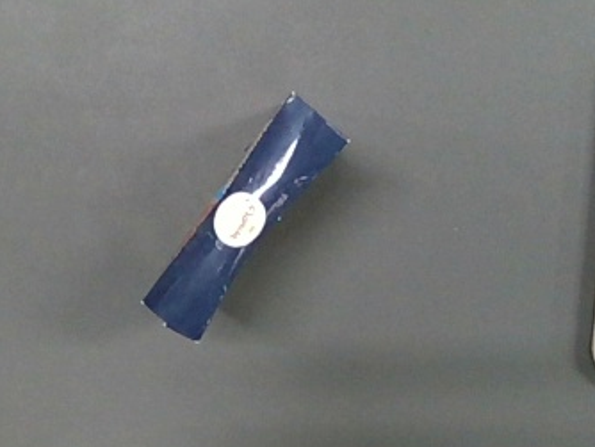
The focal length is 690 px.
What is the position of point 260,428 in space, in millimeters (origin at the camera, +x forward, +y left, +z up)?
(540, 29, -163)

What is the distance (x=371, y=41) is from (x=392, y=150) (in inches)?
3.01

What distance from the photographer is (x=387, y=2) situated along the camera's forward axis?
0.492 metres

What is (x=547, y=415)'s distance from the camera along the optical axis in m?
0.551

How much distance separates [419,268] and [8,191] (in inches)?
12.36

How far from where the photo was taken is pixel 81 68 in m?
0.492

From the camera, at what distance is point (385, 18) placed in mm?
494

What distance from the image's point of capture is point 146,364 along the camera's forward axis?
0.528 m

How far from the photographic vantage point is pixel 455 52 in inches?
19.68

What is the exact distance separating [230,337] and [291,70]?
0.203m

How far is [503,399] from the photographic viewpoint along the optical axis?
1.792 ft

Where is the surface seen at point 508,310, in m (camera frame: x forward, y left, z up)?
(0.537, -0.158, -0.067)

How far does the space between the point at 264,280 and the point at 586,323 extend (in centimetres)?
24.3

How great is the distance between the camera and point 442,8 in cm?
49.5

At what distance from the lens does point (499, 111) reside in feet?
1.669

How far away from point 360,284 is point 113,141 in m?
0.212

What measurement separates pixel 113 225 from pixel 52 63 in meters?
0.124

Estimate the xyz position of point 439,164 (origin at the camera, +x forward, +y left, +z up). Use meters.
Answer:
(0.512, -0.100, 0.041)
